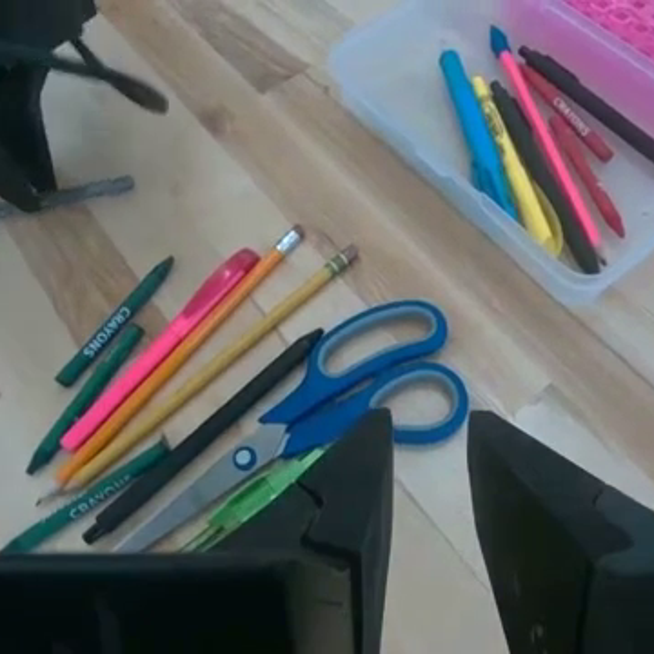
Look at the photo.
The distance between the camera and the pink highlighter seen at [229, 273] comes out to 31.5 cm.
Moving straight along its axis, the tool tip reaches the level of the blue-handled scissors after 14.9 cm.
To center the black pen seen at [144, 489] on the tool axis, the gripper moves 11.7 cm to the left and 10.9 cm down.
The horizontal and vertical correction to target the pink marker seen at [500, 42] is 6.9 cm to the right and 9.6 cm up.
